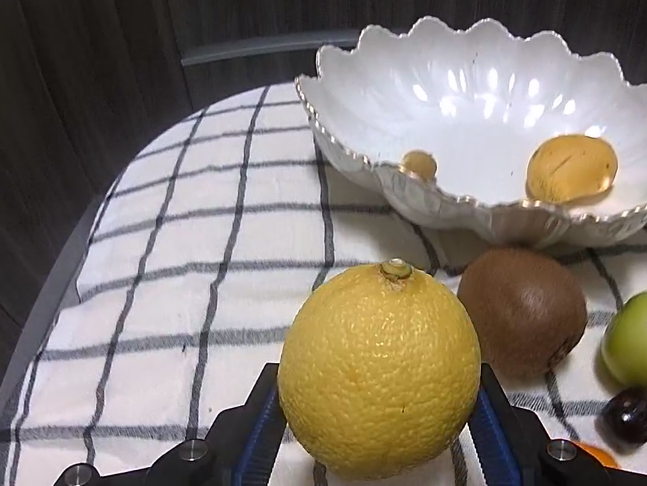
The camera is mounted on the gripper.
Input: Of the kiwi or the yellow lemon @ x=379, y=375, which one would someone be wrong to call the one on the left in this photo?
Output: the kiwi
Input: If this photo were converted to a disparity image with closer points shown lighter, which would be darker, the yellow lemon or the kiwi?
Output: the kiwi
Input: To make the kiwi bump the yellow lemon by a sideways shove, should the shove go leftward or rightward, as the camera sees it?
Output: leftward
